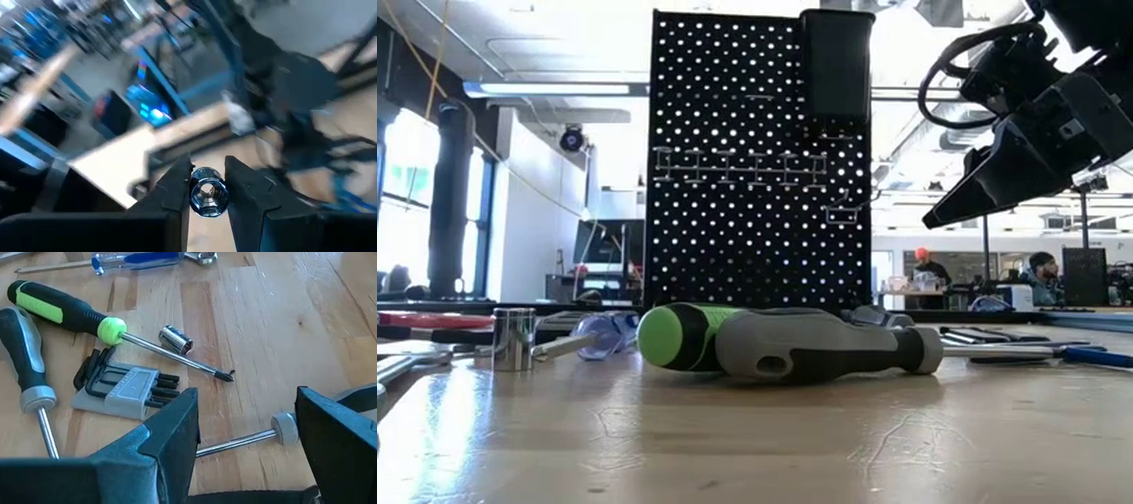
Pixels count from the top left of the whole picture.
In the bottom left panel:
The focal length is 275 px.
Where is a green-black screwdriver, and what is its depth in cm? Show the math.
Location: (66, 309)
Opposite edges: (10, 286), (225, 381)
Size in the image = √((225 − 10)² + (381 − 286)²) = 235 px
Actual size ≈ 20.4 cm
Depth = focal length × actual size / size in the image = 275 × 20.4 / 235 = 23.9 cm
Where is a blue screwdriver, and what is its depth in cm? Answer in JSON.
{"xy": [138, 257], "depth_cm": 28.9}
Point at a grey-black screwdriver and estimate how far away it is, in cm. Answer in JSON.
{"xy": [24, 360], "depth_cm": 20.1}
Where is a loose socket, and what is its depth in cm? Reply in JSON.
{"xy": [174, 338], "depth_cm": 22.7}
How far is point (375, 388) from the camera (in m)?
0.19
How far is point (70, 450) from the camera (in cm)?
18.4
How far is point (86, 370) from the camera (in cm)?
21.3
